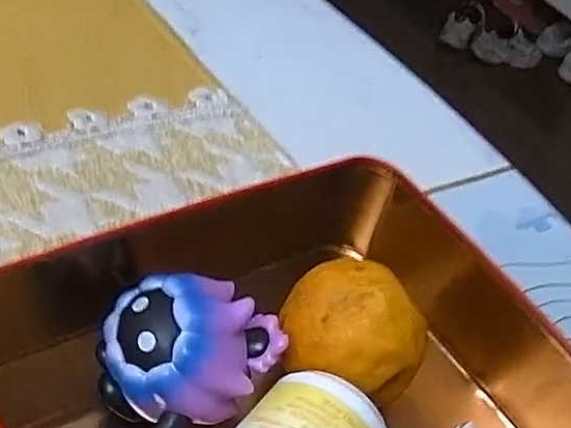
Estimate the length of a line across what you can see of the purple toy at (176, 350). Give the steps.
Actual size ≈ 5.2 cm
Edge pixels: (115, 303), (238, 399)
Size in pixels = √((238 - 115)² + (399 - 303)²) = 156 px
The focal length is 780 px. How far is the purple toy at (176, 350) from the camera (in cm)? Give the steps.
Distance from the camera = focal length · actual size / size in pixels = 780 · 5.2 / 156 = 26.0 cm
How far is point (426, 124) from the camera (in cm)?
45.0
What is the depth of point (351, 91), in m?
0.455
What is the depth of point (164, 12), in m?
0.472
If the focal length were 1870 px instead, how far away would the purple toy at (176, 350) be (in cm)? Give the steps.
Distance from the camera = focal length · actual size / size in pixels = 1870 · 5.2 / 156 = 62.3 cm
